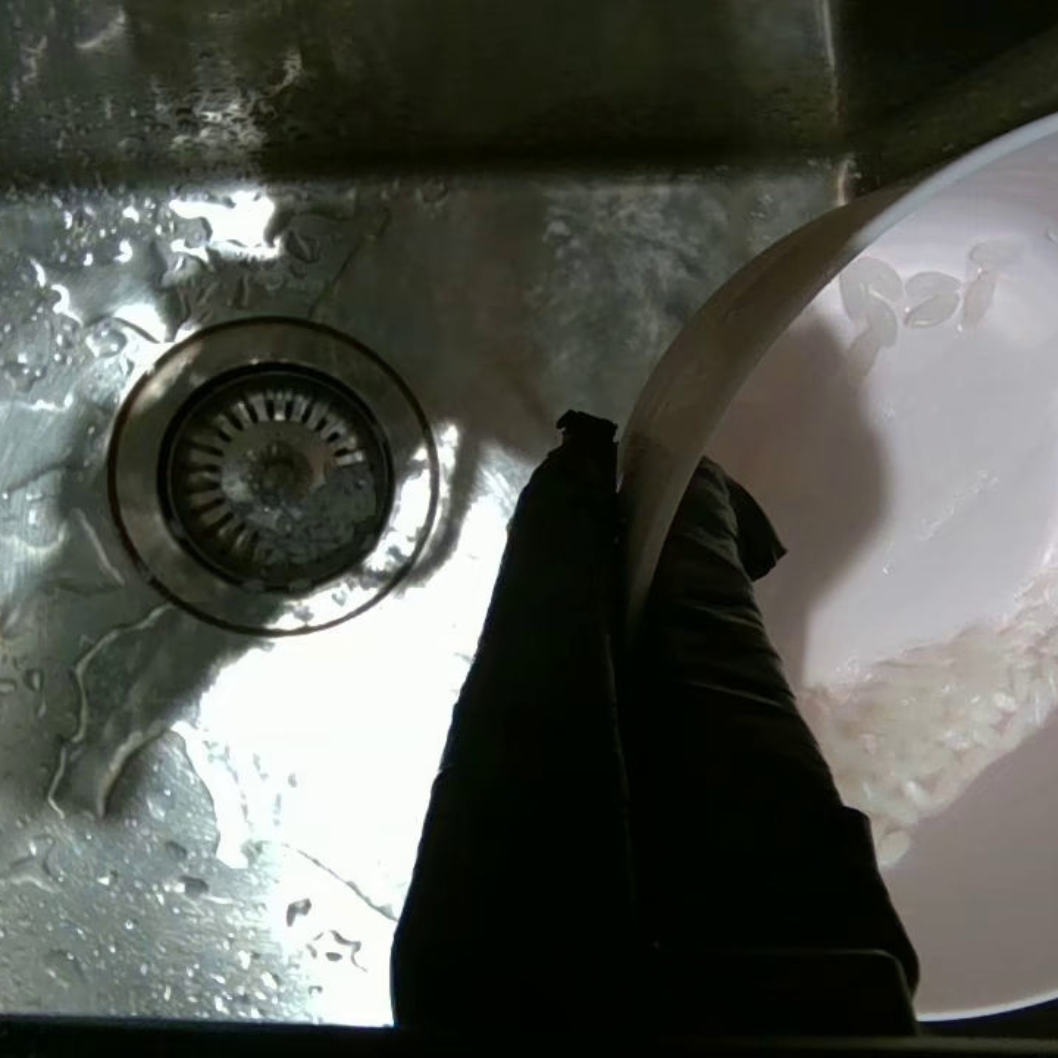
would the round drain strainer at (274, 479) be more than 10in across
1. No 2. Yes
1
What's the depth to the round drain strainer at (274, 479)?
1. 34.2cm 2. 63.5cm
1
